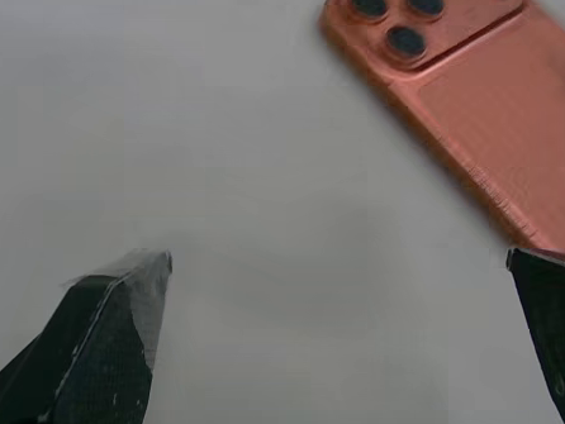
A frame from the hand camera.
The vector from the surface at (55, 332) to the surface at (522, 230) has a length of 12.7 cm.
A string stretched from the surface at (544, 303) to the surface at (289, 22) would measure 12.0 cm.
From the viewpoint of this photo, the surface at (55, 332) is 6.5 cm away.
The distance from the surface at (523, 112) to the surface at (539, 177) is 2.4 cm.
